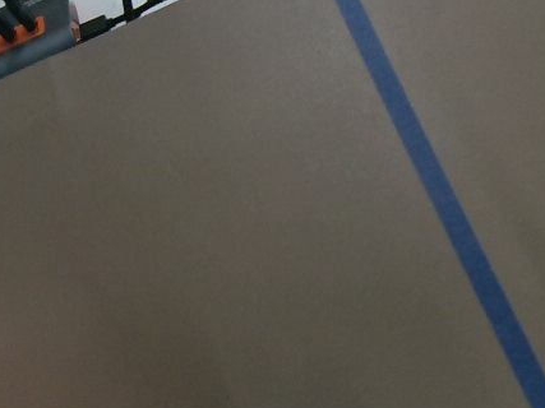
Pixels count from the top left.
I need the actual distance from the spot at <393, 388> to the spot at <291, 115>, not the on-screen one. Tell me briefly. -> It comes to 11.8 cm.
How far into the scene is the spot at <286, 214>, counting from the camera? Tell me briefly. -> About 24.6 cm from the camera.
How far does the camera sit from the spot at <386, 123>? Tell me briefly. -> Close to 24.7 cm.
